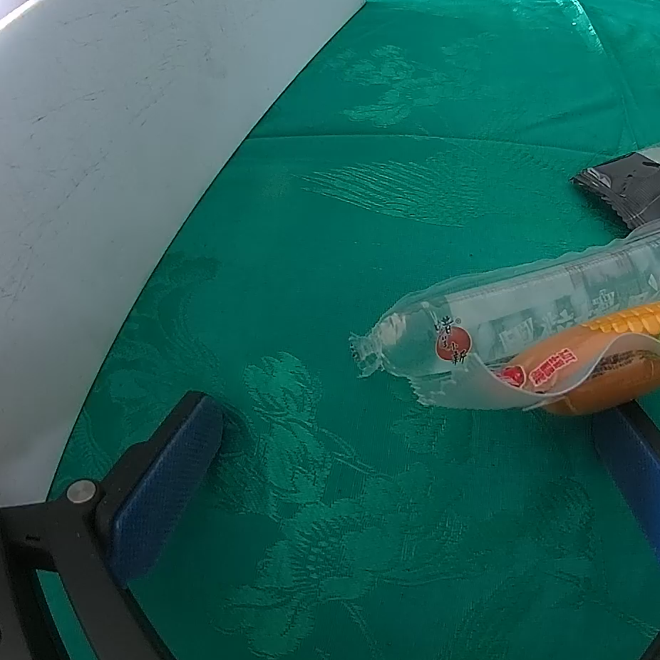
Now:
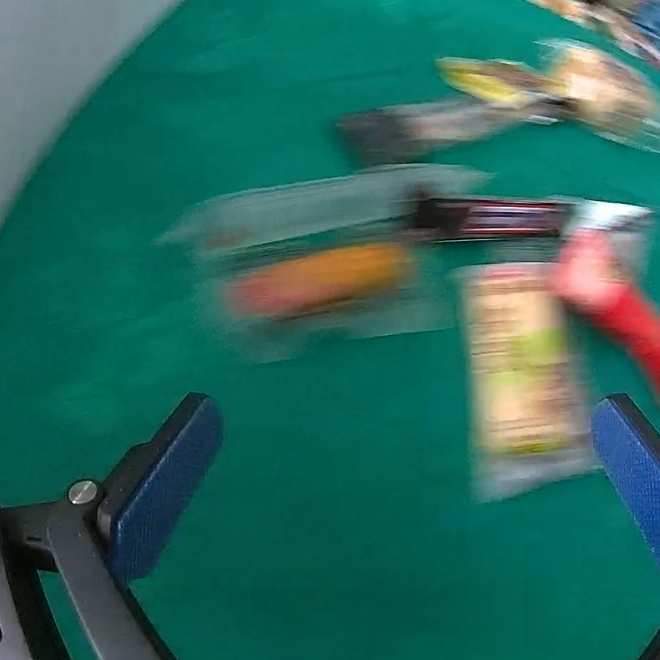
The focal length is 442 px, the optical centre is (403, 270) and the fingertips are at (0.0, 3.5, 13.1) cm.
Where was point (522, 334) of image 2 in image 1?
out of view
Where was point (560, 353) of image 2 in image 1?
out of view
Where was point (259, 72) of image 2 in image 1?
[451, 118]
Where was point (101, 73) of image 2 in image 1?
[249, 138]
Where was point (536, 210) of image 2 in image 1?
out of view
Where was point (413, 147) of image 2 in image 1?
out of view
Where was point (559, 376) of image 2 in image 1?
out of view
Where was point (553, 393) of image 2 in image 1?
out of view
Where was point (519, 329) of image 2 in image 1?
out of view
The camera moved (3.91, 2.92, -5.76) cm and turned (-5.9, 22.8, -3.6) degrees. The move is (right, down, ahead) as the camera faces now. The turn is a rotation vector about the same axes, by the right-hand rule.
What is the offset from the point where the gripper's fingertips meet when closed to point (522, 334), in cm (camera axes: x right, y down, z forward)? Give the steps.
Same point in image 1: out of view, so can't triangulate
Estimated depth ~ 18.5 cm
Right of the camera ~ 5.1 cm
Down from the camera ~ 2.8 cm
From the fingertips = (right, down, depth) - fingertips = (5.1, 2.8, 18.5) - (0.0, 3.5, 13.1) = (5.1, -0.7, 5.4) cm
Between the fingers? no
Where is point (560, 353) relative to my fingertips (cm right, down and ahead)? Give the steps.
Same point in image 1: out of view, so can't triangulate
Estimated depth ~ 18.5 cm
Right of the camera ~ 7.0 cm
Down from the camera ~ 3.7 cm
From the fingertips = (right, down, depth) - fingertips = (7.0, 3.7, 18.5) - (0.0, 3.5, 13.1) = (7.0, 0.2, 5.4) cm
Between the fingers? no
